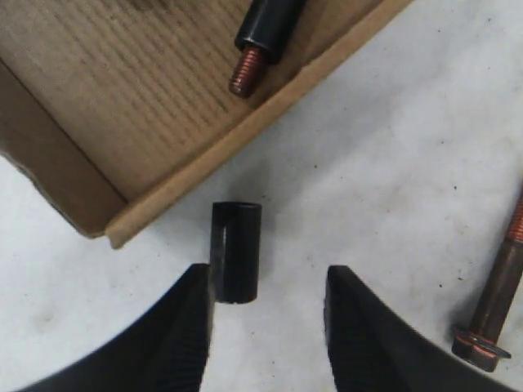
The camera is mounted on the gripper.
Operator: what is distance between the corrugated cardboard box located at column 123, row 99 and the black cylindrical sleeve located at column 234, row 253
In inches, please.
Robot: ~2.8 in
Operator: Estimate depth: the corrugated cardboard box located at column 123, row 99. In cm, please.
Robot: ~15.2 cm
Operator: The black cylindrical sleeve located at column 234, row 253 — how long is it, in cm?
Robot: ~3.5 cm
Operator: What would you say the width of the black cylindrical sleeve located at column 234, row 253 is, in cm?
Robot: ~1.7 cm
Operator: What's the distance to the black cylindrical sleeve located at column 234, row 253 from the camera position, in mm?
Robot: ~140 mm
